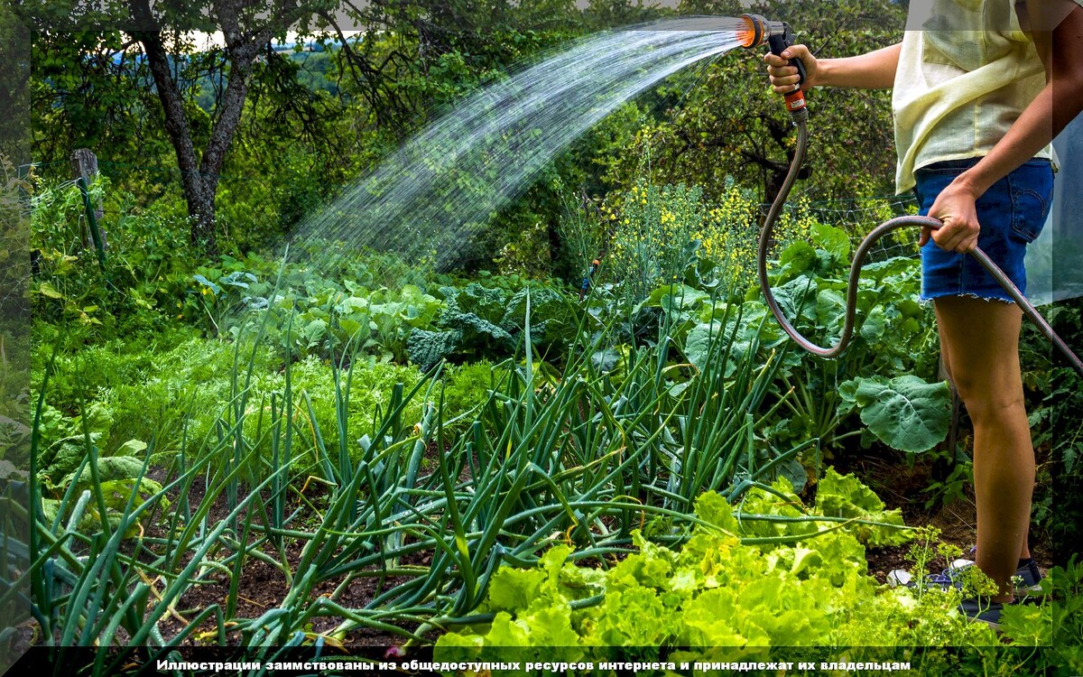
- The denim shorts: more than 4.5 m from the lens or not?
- No
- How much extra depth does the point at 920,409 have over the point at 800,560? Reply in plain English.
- In this image, the point at 920,409 is behind the point at 800,560 by roughly 0.71 m.
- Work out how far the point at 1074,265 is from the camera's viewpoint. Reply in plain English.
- From the viewpoint of this photo, the point at 1074,265 is 3.04 m away.
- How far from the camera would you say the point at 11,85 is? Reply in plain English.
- The point at 11,85 is at a depth of 2.72 m.
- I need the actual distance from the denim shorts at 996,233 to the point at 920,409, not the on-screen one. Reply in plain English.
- distance from the denim shorts at 996,233 to the point at 920,409 is roughly 0.65 m
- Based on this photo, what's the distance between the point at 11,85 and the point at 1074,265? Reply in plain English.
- Taking depth into account, the point at 11,85 and the point at 1074,265 are 2.61 m apart.
